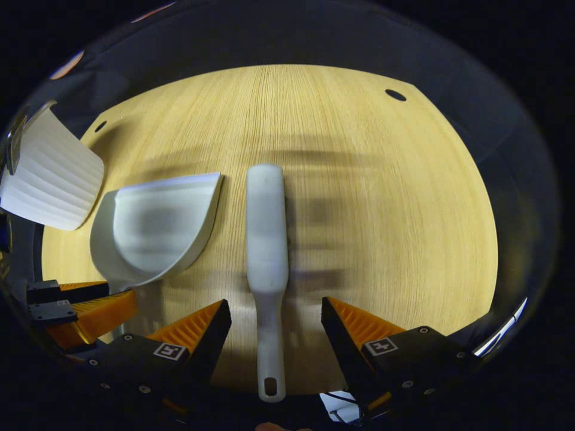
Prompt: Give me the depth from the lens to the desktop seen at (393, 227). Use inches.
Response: 7 inches

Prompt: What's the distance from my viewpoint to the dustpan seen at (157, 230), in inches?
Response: 7 inches

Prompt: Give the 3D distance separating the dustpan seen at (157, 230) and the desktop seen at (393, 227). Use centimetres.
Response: 26 centimetres

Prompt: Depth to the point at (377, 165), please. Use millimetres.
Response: 209 millimetres

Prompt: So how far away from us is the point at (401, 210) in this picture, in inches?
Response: 7 inches

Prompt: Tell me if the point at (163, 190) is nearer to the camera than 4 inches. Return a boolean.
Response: False

